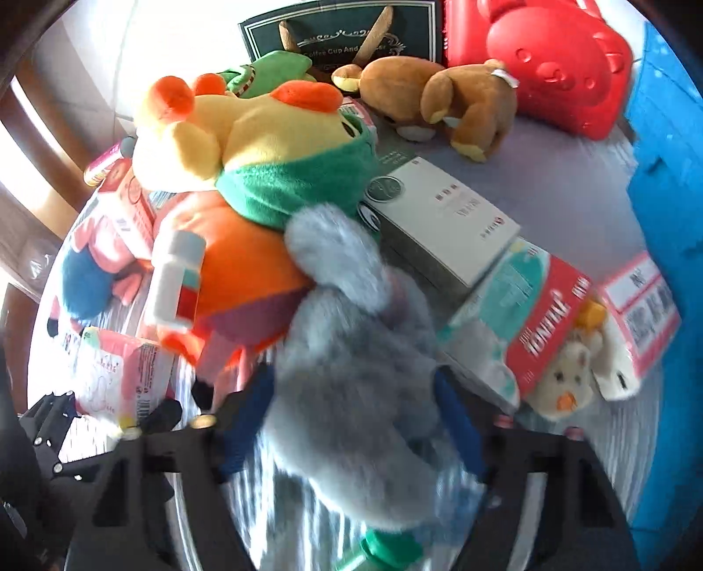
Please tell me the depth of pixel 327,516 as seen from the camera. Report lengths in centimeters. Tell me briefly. About 15.6cm.
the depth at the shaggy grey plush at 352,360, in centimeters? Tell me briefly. It's roughly 11.9cm from the lens.
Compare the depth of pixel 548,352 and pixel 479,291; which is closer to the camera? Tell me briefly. pixel 548,352
